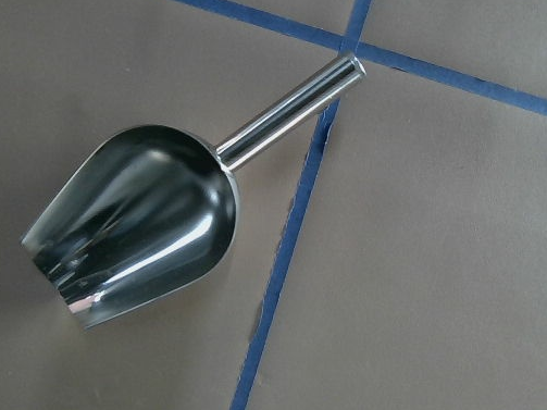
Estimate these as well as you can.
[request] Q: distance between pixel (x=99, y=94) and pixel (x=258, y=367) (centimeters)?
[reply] 21.0 centimeters.
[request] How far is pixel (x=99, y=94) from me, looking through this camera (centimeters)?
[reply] 33.3 centimeters.
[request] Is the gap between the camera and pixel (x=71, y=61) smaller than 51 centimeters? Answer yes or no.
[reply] Yes.
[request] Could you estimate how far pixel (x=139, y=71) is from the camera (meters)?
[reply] 0.332 meters.
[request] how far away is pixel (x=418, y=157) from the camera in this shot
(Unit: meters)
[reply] 0.330 meters.
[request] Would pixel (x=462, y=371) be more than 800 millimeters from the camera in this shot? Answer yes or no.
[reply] No.
